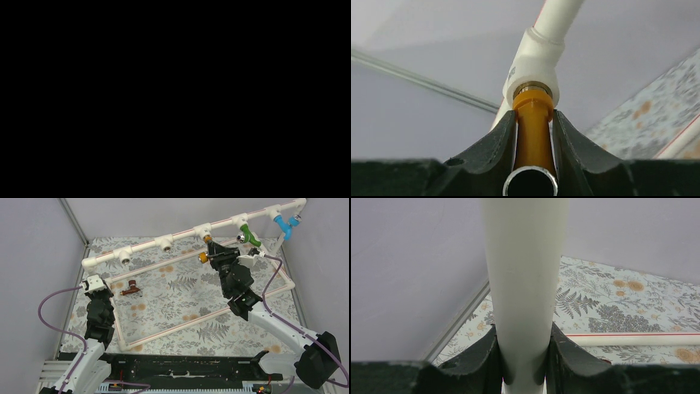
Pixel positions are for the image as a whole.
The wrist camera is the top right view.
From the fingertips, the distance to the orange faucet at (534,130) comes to 3.1cm.
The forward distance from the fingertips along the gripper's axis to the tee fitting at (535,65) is 3.6cm.
